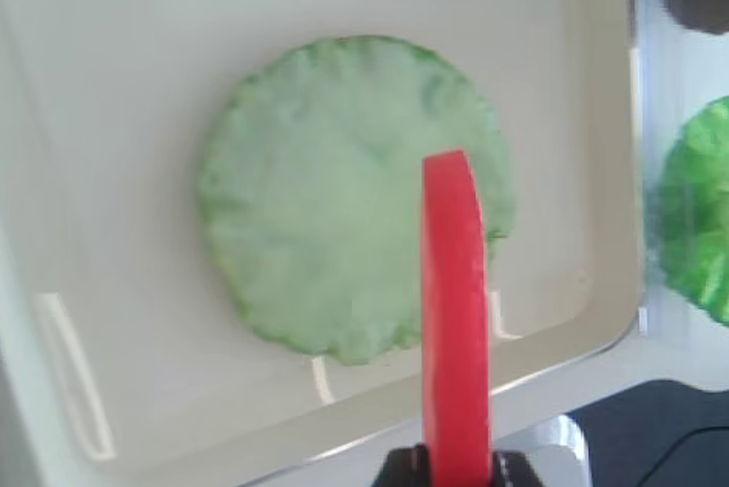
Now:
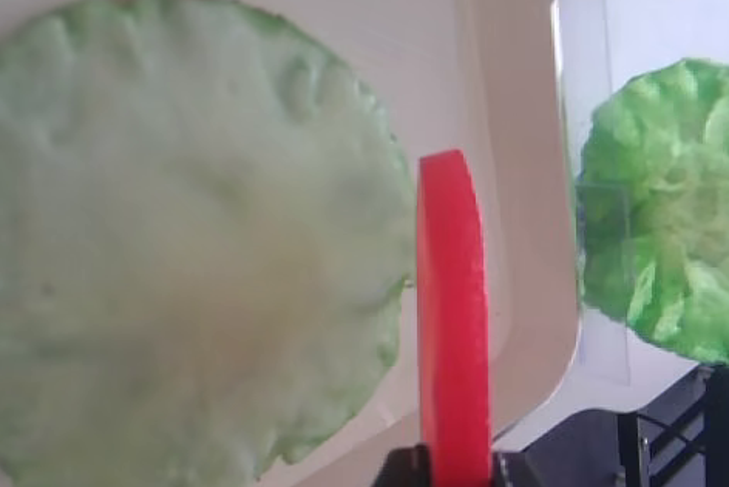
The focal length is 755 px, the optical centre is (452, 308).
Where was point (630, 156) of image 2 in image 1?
[705, 164]
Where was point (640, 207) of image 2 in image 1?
[712, 206]
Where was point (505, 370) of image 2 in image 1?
[586, 323]
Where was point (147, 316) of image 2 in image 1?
[331, 226]
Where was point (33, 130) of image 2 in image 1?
[282, 111]
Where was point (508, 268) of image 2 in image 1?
[594, 245]
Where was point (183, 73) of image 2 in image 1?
[365, 83]
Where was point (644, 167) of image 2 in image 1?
[715, 173]
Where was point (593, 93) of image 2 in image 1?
[680, 115]
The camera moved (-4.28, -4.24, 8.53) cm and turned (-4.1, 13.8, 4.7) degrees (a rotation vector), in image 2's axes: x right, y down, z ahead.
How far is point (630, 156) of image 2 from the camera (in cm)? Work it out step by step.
In image 1: (705, 164)
Lens distortion: small
Corrected for the turn = (705, 164) rotated by (4.1, -13.8, -4.7) degrees = (503, 103)
Disparity in x = 503 - 630 = -127 px
Pixels from centre = 503 - 452 = 51 px
Depth = (focal length * move right - pixels from centre * move ahead) / disparity = (755 * (-4.28) - 51 * 8.53) / (-127) = (-3231.4 - 435.03) / (-127) = -3666.43 / (-127) = 28.9 cm
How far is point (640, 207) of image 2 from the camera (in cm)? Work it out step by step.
In image 1: (712, 206)
Lens distortion: small
Corrected for the turn = (712, 206) rotated by (4.1, -13.8, -4.7) degrees = (512, 144)
Disparity in x = 512 - 640 = -128 px
Pixels from centre = 512 - 452 = 60 px
Depth = (focal length * move right - pixels from centre * move ahead) / disparity = (755 * (-4.28) - 60 * 8.53) / (-128) = (-3231.4 - 511.8) / (-128) = -3743.2 / (-128) = 29.2 cm
